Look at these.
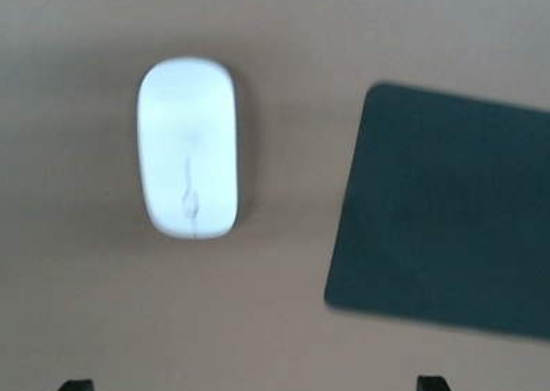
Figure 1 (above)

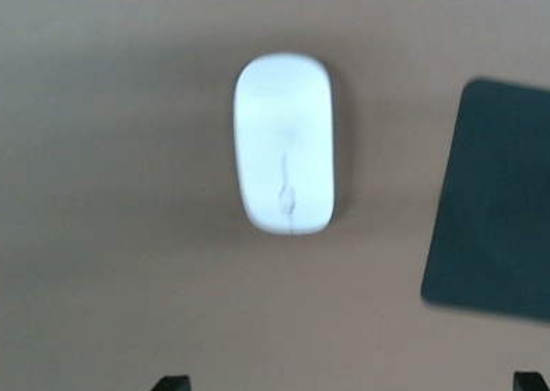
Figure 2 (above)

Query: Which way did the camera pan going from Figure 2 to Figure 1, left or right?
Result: right
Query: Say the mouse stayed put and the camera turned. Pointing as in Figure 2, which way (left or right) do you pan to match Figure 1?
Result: right
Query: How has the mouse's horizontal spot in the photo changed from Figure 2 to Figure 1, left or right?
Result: left
